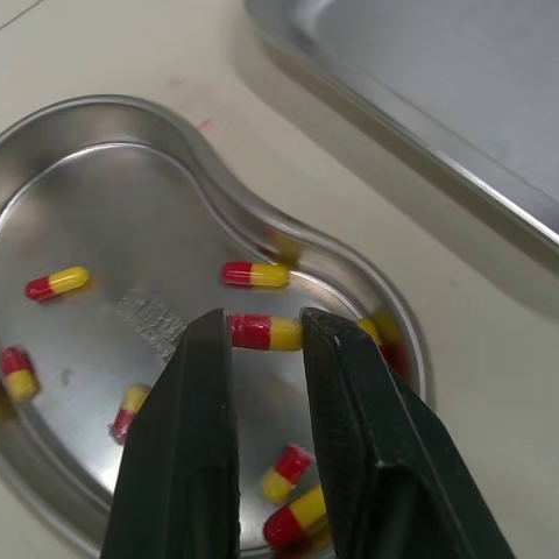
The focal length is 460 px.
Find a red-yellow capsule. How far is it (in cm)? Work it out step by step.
Pixel: (43, 288)
Opposite edges: (26, 294), (87, 272)
Size in the image = √((87 - 26)² + (294 - 272)²) = 65 px
Actual size ≈ 2.3 cm
Depth = focal length · actual size / size in the image = 460 · 2.3 / 65 = 16.3 cm
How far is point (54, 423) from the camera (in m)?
0.151
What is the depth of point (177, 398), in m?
0.069
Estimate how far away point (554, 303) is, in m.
0.144
